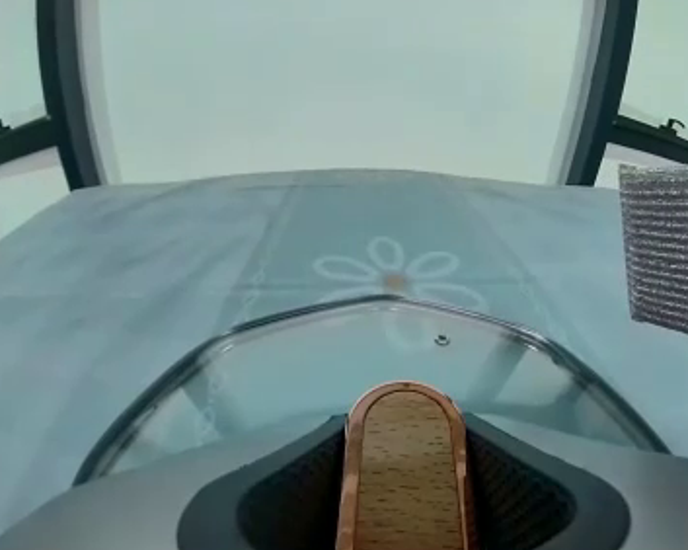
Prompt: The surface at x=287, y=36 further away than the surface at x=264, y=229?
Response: yes

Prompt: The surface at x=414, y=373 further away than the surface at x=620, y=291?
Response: no

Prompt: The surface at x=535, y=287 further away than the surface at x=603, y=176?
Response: no

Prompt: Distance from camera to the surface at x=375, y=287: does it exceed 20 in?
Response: no

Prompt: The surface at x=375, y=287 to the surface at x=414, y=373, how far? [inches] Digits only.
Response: 3.7

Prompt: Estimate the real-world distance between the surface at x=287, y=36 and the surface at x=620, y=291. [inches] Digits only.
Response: 35.8

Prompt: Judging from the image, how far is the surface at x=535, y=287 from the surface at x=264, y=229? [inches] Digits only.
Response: 12.0

